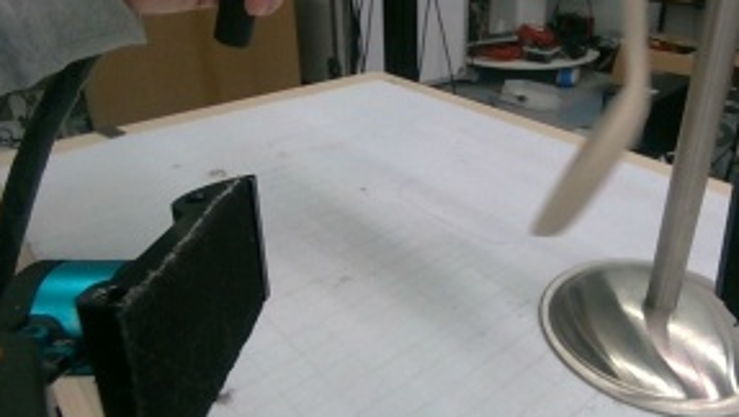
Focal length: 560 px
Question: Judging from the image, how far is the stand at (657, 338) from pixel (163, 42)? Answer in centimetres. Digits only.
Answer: 205.1

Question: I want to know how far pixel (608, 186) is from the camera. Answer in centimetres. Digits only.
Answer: 52.0

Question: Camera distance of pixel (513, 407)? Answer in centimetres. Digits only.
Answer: 30.0

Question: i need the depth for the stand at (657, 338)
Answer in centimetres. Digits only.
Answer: 32.5

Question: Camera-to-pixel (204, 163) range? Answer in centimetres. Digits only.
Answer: 61.5

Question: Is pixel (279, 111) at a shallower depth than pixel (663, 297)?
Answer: no

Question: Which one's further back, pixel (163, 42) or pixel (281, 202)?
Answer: pixel (163, 42)

